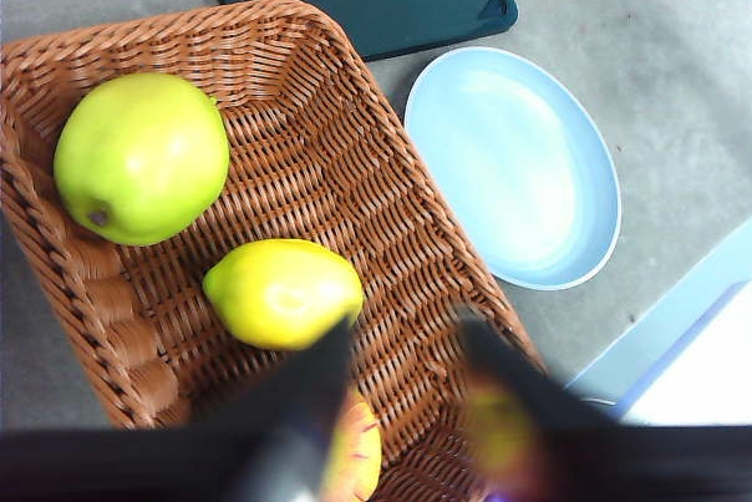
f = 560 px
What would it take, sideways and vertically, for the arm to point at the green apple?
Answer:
left: 4.5in and up: 0.3in
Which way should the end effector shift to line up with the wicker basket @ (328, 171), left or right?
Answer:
left
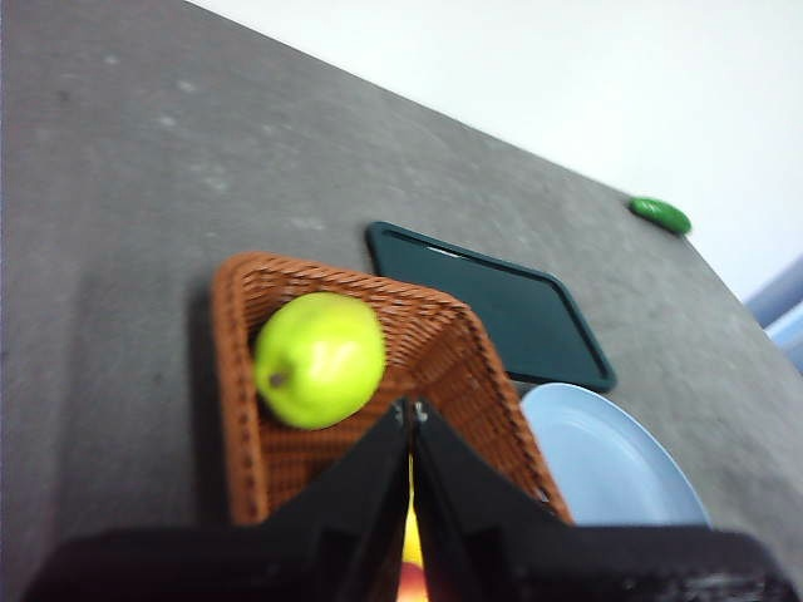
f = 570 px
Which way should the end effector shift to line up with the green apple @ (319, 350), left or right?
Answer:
left
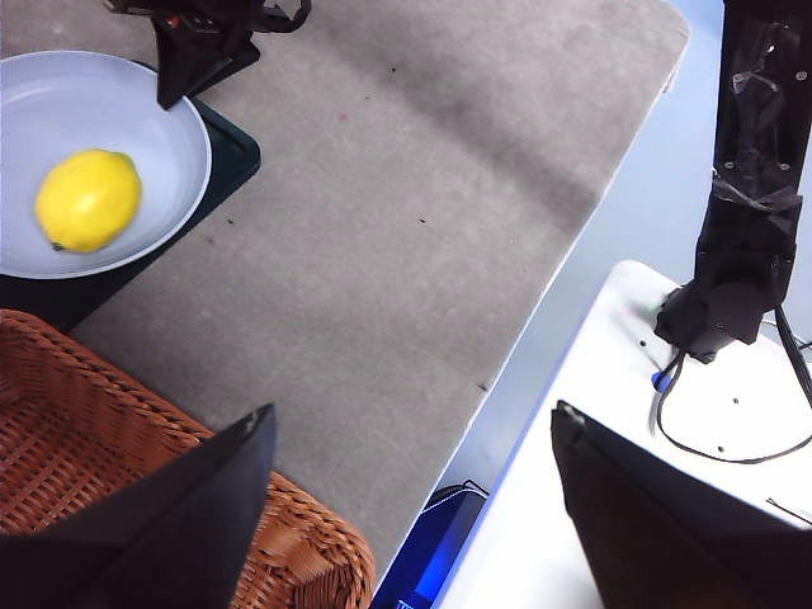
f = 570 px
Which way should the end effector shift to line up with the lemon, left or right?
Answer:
left
